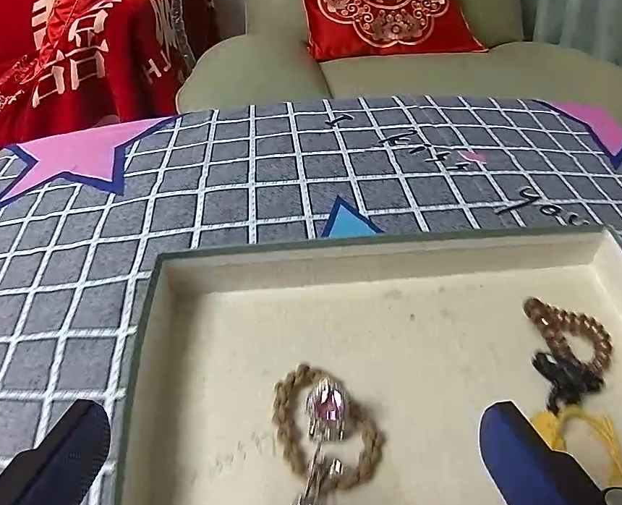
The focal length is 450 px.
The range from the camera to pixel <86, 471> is 3 inches.
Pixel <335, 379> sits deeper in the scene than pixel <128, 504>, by 3 inches.
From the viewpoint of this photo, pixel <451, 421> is 8 inches away.
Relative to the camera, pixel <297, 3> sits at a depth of 38 inches.
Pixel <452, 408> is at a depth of 8 inches.
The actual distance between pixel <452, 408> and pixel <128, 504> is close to 6 inches.
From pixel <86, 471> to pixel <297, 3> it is 43 inches.
